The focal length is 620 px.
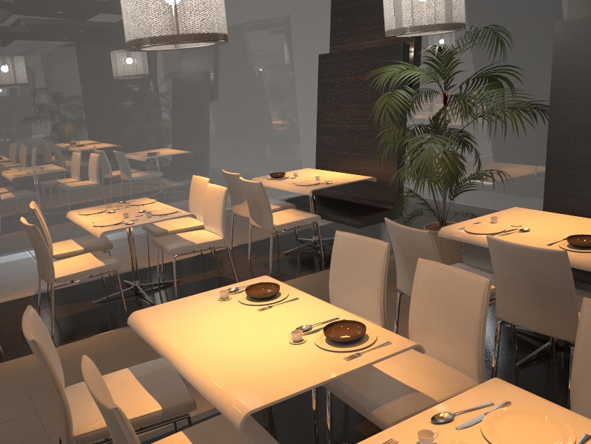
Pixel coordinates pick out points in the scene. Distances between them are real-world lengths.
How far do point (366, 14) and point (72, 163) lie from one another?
3765 millimetres

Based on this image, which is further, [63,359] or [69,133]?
[69,133]

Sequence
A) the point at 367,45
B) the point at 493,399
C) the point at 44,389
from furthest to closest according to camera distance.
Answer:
the point at 367,45
the point at 44,389
the point at 493,399

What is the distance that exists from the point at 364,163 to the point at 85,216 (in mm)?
2785

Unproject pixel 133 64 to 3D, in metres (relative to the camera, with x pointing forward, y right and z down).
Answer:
(7.36, -1.97, -1.91)

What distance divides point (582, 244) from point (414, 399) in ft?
4.61

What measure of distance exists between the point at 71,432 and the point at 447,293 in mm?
1623

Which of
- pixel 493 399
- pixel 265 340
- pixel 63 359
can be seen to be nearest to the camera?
pixel 493 399

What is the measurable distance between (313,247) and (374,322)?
318cm

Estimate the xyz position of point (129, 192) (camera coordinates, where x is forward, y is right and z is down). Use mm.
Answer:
(7591, -2049, -363)

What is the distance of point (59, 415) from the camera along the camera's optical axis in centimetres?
243

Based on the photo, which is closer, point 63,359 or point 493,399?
point 493,399

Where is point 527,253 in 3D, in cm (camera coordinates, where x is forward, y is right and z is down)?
(292, 109, 15)

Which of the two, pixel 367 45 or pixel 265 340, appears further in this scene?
pixel 367 45

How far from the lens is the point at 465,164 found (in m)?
7.20

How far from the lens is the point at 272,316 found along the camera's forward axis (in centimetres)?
272

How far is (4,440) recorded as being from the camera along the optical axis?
3312 millimetres

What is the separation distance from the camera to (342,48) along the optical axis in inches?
266

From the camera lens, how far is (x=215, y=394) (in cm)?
213

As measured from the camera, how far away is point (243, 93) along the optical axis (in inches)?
323

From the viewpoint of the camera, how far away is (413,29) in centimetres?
456

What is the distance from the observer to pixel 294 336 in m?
2.42

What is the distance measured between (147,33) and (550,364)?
2988 millimetres
